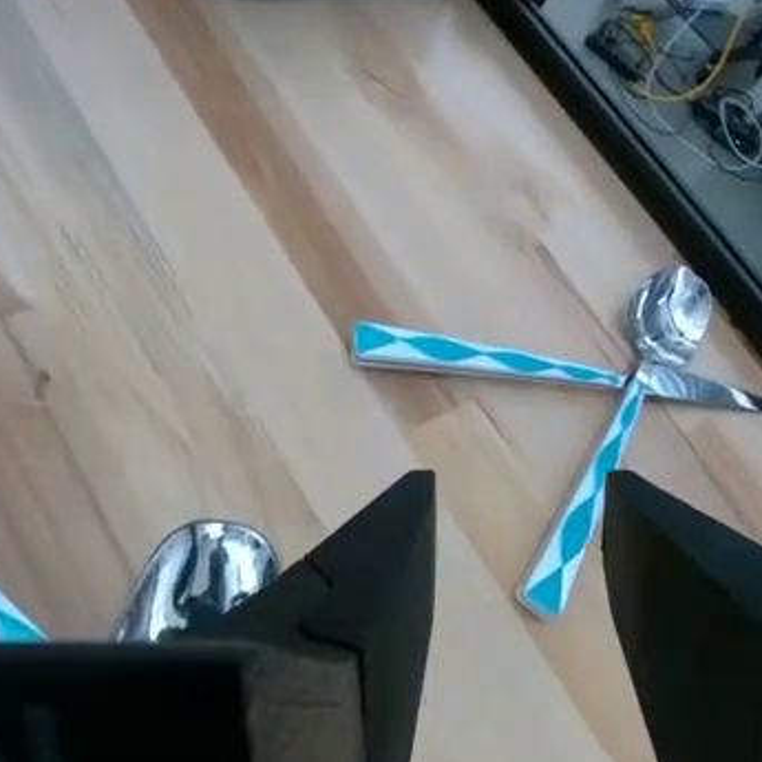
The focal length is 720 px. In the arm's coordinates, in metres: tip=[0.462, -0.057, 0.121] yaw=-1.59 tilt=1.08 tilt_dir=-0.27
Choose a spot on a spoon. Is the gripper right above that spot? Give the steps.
Spoon: pixel (672, 305)
Where the gripper would land: (310, 690)
Gap right in the picture: about 0.147 m
Gap up in the picture: about 0.185 m
Picture right, in the arm's axes = (cos(yaw), sin(yaw)) = (cos(-1.59), sin(-1.59)) = (-0.019, -1.000)
Picture up, in the arm's axes = (-sin(yaw), cos(yaw)) = (1.000, -0.019)
Move = gap right * picture right + gap up * picture up = 0.147 * (-0.019, -1.000) + 0.185 * (1.000, -0.019) = (0.182, -0.151) m
New position = tip + move = (0.462, -0.057) + (0.182, -0.151) = (0.644, -0.208) m
Distance to move = sqrt(0.182^2 + (-0.151)^2) = 0.236 m
Lined up (within 0.02 m)? 0.236 >= 0.02, so no
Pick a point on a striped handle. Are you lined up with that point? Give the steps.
Striped handle: pixel (544, 593)
Where the gripper would land: (310, 690)
Gap right in the picture: about 0.072 m
Gap up in the picture: about 0.036 m
Picture right, in the arm's axes = (cos(yaw), sin(yaw)) = (cos(-1.59), sin(-1.59)) = (-0.019, -1.000)
Picture up, in the arm's axes = (-sin(yaw), cos(yaw)) = (1.000, -0.019)
Move = gap right * picture right + gap up * picture up = 0.072 * (-0.019, -1.000) + 0.036 * (1.000, -0.019) = (0.035, -0.073) m
New position = tip + move = (0.462, -0.057) + (0.035, -0.073) = (0.497, -0.130) m
Distance to move = sqrt(0.035^2 + (-0.073)^2) = 0.081 m
Lined up (within 0.02 m)? 0.081 >= 0.02, so no
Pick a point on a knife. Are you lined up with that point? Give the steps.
Knife: pixel (387, 345)
Where the gripper would land: (310, 690)
Gap right in the picture: about 0.010 m
Gap up in the picture: about 0.116 m
Picture right, in the arm's axes = (cos(yaw), sin(yaw)) = (cos(-1.59), sin(-1.59)) = (-0.019, -1.000)
Picture up, in the arm's axes = (-sin(yaw), cos(yaw)) = (1.000, -0.019)
Move = gap right * picture right + gap up * picture up = 0.010 * (-0.019, -1.000) + 0.116 * (1.000, -0.019) = (0.116, -0.012) m
New position = tip + move = (0.462, -0.057) + (0.116, -0.012) = (0.578, -0.069) m
Distance to move = sqrt(0.116^2 + (-0.012)^2) = 0.117 m
Lined up (within 0.02 m)? 0.117 >= 0.02, so no
